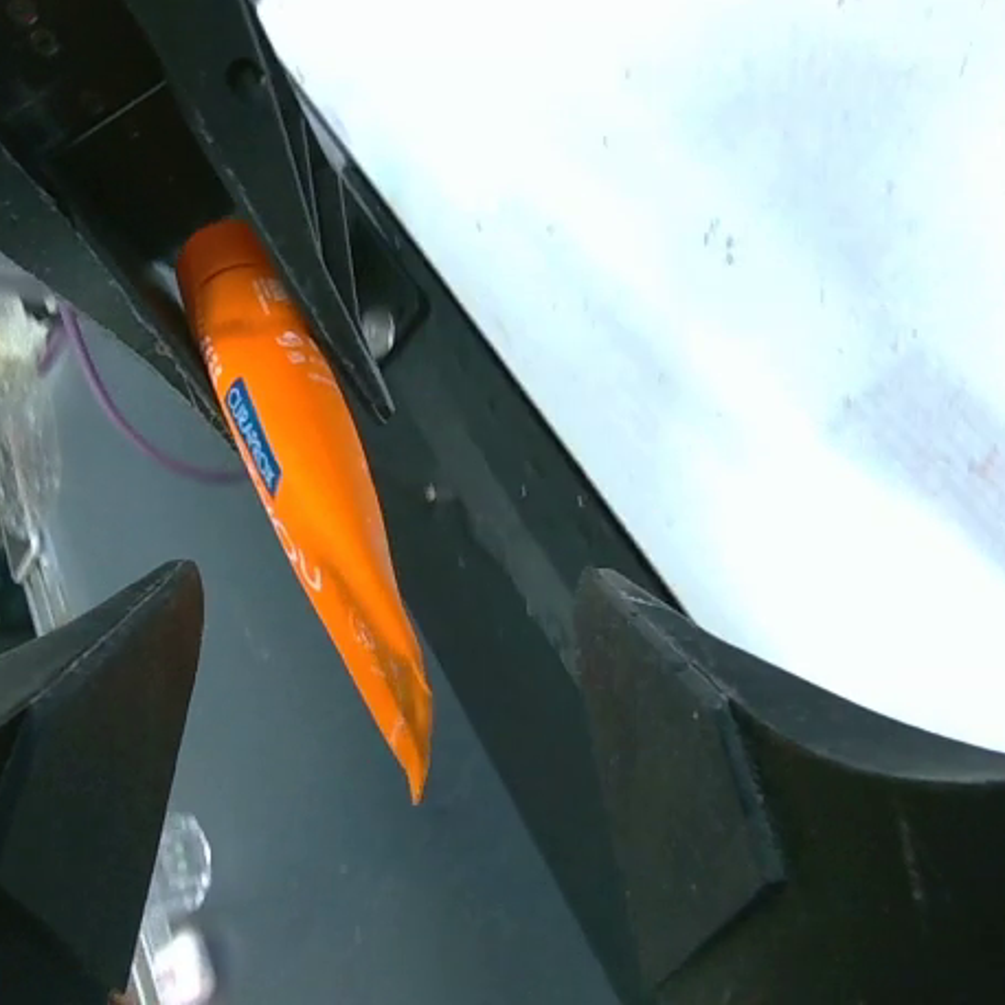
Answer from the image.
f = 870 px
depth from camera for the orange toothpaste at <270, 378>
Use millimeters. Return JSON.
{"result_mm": 183}
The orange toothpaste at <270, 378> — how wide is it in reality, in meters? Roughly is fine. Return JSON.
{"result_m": 0.02}
